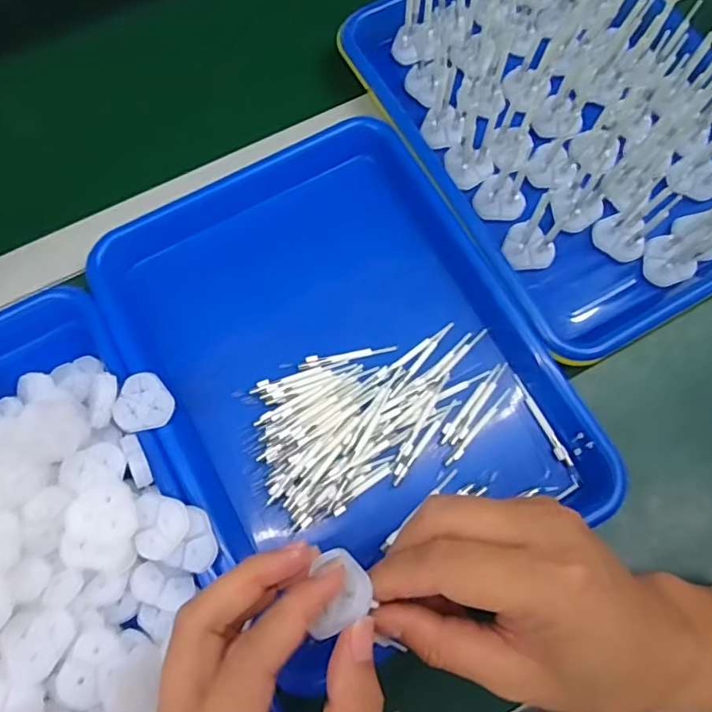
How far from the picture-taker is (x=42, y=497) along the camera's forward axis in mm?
307

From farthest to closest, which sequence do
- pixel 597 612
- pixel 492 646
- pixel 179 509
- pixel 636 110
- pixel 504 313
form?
pixel 636 110 > pixel 504 313 > pixel 179 509 > pixel 492 646 > pixel 597 612

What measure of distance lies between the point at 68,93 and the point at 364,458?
2.028 feet

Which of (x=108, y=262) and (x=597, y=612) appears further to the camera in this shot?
(x=108, y=262)

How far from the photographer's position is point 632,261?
0.394 metres

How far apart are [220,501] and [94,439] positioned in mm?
89

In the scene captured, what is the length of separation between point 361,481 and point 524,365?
13.6 cm

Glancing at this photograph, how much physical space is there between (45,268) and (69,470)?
18.4 centimetres

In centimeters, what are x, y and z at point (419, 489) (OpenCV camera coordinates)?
(4.2, 8.9, 36.1)

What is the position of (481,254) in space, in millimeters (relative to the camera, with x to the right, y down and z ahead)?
(87, -70, 377)

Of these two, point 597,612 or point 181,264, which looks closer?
point 597,612

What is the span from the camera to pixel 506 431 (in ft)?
1.222

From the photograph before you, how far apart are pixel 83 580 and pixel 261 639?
6.25 inches

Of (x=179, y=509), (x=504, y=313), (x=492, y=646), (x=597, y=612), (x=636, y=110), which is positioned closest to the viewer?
(x=597, y=612)

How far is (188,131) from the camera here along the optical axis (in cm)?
73.0

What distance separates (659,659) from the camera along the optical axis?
0.231 metres

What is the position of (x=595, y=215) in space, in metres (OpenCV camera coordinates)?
(0.176, -0.103, 0.400)

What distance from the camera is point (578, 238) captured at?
40.1 cm

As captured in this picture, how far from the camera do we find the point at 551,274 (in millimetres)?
398

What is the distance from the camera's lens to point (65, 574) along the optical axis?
0.308m

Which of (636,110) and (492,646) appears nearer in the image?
(492,646)

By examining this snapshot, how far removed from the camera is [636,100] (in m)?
0.411

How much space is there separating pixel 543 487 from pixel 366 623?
17.5 cm
